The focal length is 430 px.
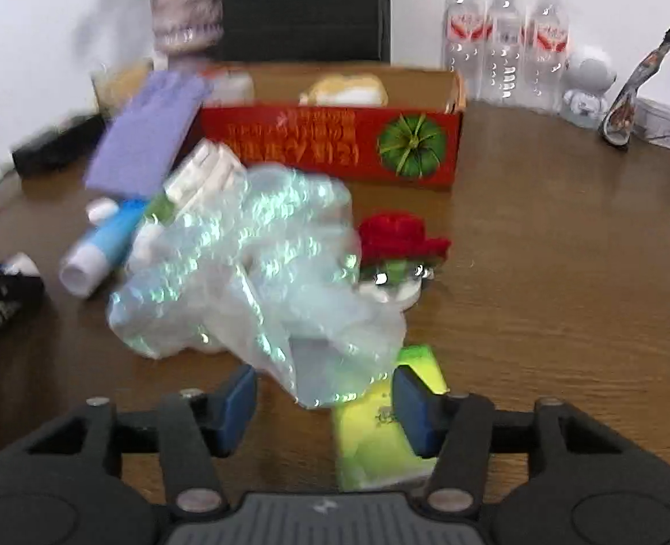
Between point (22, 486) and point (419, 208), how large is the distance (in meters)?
0.323

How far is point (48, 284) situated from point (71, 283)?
4.8cm

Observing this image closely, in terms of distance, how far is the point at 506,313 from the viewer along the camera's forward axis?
0.772ft

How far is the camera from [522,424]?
0.278 ft

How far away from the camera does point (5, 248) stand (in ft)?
1.022

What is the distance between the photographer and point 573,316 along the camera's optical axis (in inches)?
9.08

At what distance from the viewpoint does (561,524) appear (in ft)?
0.150

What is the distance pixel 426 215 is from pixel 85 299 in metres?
0.258

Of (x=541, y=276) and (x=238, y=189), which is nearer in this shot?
(x=238, y=189)

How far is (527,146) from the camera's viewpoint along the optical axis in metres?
0.468

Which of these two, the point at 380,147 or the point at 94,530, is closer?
the point at 94,530

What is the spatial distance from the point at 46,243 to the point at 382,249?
0.294 m

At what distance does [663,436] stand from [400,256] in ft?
0.563

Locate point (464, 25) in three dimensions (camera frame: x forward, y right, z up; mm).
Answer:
(550, 199, 375)

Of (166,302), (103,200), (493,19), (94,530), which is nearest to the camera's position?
(94,530)

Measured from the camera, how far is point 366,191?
360 millimetres

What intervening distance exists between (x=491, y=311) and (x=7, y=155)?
4.660 feet

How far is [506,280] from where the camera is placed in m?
0.261

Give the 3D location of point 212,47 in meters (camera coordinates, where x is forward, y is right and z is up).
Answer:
(0.647, -0.212, 0.390)

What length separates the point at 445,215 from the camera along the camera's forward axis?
326 mm

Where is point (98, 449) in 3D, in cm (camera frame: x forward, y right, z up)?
(6.7, -4.4, -3.3)

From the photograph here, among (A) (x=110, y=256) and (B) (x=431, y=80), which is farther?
(B) (x=431, y=80)

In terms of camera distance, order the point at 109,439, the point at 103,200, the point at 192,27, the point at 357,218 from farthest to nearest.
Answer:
the point at 192,27 → the point at 103,200 → the point at 357,218 → the point at 109,439
